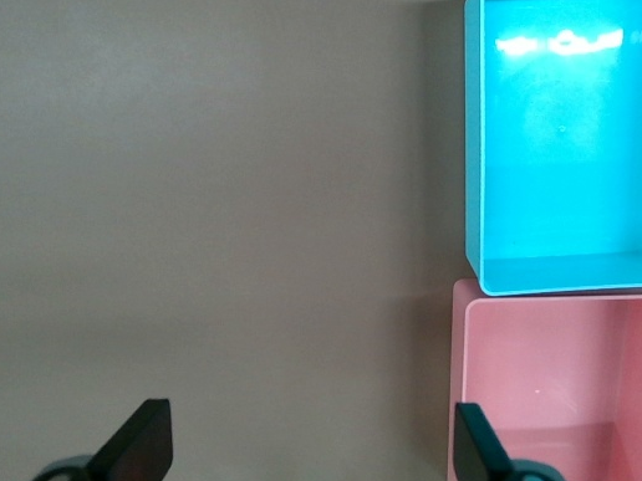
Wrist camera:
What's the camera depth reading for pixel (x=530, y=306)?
Along the camera's viewing axis, pixel (x=530, y=306) is 21.4 inches out.

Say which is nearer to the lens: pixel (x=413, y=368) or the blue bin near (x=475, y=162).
Between pixel (x=413, y=368) and the blue bin near (x=475, y=162), the one that comes first in depth is the blue bin near (x=475, y=162).

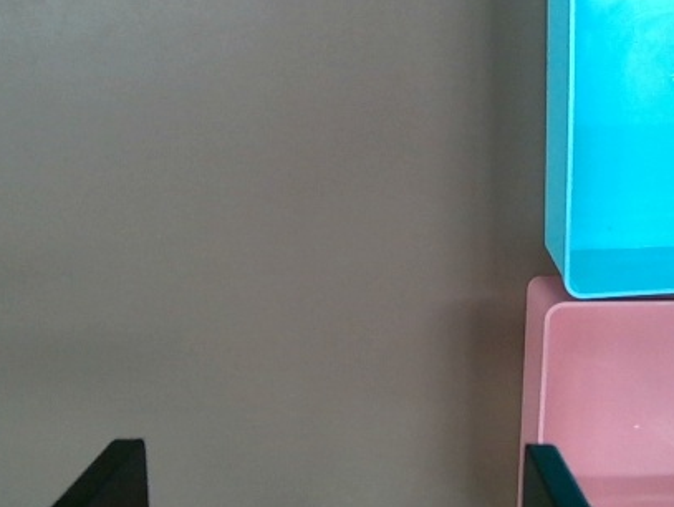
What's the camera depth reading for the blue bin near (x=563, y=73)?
Along the camera's viewing axis, the blue bin near (x=563, y=73) is 16.6 inches out.

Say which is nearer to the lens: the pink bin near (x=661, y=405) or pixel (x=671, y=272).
Between the pink bin near (x=661, y=405) and pixel (x=671, y=272), the one that comes first in depth is pixel (x=671, y=272).

